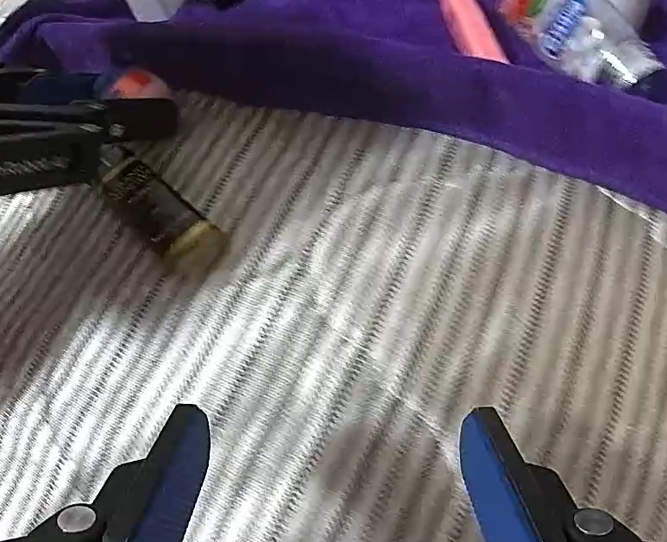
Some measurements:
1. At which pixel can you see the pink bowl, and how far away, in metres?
This photo doesn't show any pink bowl.
2. Give a pixel on a striped bedsheet, and its distance along the optical axis in metres.
411,349, 0.16 metres
3. Where in the image do you see the dark gold-capped tube, and how far from the camera (in metres)?
160,206, 0.19 metres
4. does the surface at 559,324 exceed 0.35 metres in distance from the camera
No.
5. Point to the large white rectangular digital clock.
The camera can't see the large white rectangular digital clock from here.
